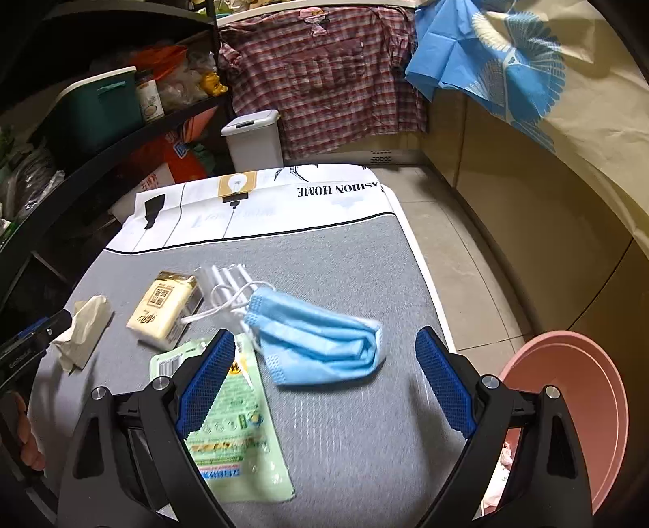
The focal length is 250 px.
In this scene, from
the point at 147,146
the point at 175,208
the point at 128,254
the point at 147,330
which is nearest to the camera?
the point at 147,330

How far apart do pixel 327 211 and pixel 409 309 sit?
0.519ft

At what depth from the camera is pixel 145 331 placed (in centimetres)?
16.5

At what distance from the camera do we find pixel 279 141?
3.051 feet

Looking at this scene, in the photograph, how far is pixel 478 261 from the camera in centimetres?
62.8

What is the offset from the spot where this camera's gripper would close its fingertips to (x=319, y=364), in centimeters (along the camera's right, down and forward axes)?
(-0.4, 2.3, 1.5)

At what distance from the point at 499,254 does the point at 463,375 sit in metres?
0.684

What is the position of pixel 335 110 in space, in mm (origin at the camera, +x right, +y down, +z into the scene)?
(45, -633, 876)

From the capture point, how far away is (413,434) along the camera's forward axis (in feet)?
0.380

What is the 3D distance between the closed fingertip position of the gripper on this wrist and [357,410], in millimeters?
57

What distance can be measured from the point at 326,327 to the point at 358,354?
26 millimetres

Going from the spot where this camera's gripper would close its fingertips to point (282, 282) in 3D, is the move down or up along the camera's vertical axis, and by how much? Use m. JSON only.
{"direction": "up", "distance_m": 0.022}

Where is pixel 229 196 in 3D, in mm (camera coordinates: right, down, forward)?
(-134, -99, 328)

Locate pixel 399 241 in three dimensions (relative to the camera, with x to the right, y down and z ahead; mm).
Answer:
(72, -23, 231)

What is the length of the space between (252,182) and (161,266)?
0.171 metres

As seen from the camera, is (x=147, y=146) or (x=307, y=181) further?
(x=147, y=146)

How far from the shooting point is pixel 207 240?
282 millimetres

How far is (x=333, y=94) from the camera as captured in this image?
2.715 feet

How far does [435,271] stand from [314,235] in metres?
0.478

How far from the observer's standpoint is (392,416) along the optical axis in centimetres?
12.7

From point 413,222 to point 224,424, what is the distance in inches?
30.85

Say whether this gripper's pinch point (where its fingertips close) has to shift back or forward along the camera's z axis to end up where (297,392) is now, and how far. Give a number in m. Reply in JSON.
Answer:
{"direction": "forward", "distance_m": 0.019}

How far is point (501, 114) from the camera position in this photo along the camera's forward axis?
1.120 ft

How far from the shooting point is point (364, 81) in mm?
784

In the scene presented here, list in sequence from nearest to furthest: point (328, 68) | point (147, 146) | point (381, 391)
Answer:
1. point (381, 391)
2. point (147, 146)
3. point (328, 68)

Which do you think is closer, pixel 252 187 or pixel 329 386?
pixel 329 386

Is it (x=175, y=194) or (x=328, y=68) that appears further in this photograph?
(x=328, y=68)
